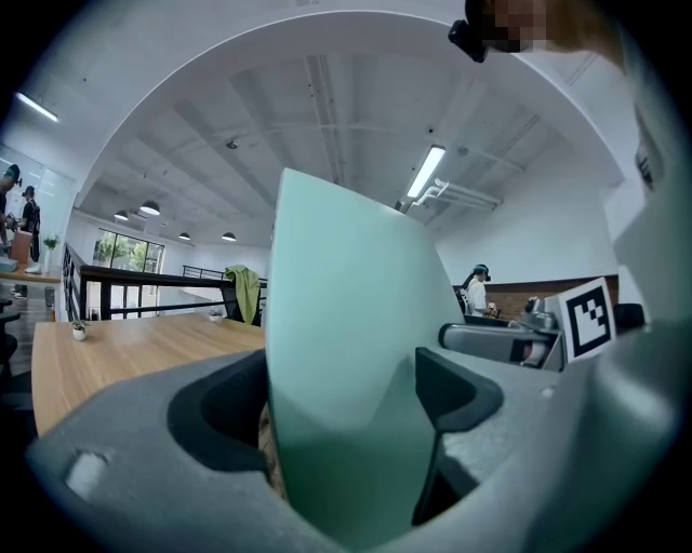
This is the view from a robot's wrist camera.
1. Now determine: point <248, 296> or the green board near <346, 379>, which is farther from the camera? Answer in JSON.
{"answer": "point <248, 296>"}
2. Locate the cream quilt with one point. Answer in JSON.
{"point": null}
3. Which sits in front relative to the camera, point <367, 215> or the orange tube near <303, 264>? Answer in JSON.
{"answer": null}
